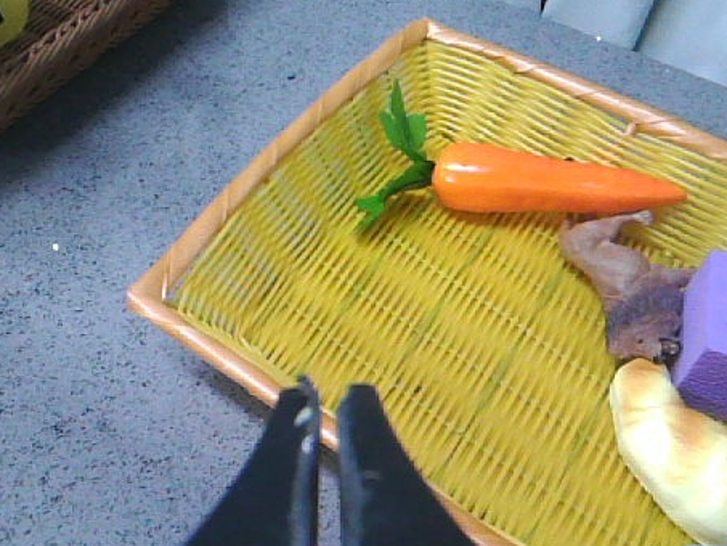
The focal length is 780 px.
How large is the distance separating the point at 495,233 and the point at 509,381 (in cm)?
10.0

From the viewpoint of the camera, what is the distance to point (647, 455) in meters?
0.371

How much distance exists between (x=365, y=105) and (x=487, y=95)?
0.275 feet

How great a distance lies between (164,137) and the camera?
512 mm

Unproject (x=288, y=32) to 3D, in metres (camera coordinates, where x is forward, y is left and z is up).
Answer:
(0.596, 0.058, 0.185)

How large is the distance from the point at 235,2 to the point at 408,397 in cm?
37.1

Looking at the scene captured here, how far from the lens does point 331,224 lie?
45.8cm

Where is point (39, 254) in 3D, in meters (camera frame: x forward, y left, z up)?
(0.444, 0.186, 0.011)

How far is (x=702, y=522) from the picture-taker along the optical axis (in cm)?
35.5

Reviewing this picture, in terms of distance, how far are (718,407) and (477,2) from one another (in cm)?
38.1

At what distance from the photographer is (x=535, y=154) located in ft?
1.515

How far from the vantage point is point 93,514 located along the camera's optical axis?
35.9cm

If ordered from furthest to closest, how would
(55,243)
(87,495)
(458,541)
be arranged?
(55,243)
(87,495)
(458,541)

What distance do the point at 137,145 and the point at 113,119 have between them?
0.101 feet

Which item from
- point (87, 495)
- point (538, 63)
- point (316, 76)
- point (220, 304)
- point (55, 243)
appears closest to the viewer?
point (87, 495)

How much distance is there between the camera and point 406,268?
0.454 meters

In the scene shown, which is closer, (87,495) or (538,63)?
(87,495)

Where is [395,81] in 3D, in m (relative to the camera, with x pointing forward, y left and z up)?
(0.473, -0.020, 0.116)

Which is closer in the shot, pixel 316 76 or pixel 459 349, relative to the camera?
pixel 459 349

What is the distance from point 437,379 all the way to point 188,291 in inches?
5.30

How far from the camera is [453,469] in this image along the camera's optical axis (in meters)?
0.380

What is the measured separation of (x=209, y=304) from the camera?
386mm

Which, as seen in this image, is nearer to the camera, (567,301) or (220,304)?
(220,304)
